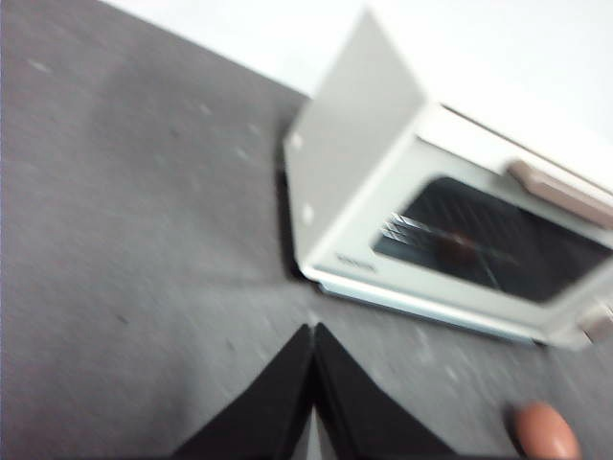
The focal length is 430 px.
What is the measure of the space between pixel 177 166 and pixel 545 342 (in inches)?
18.84

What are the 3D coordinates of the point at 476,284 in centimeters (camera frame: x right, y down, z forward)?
(15.0, 5.0, 40.3)

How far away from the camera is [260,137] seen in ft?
1.83

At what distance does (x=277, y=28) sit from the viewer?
67.6 centimetres

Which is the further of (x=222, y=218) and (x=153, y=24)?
(x=153, y=24)

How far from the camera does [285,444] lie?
81 millimetres

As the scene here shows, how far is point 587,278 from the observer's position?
41.5cm

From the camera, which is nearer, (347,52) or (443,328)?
(347,52)

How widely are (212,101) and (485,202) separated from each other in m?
0.38

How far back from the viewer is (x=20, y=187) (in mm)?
322

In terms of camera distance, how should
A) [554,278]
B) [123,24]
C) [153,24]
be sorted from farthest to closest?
[153,24] → [123,24] → [554,278]

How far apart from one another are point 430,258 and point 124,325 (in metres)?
0.24

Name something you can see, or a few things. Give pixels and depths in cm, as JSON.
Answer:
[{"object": "egg", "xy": [546, 434], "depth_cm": 37.5}]

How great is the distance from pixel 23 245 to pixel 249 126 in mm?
332

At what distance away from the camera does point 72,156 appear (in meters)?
0.37

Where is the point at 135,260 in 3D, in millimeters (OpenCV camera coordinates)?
(-133, 22, 326)

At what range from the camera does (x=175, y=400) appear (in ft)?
0.87

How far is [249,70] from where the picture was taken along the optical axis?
70.5 centimetres
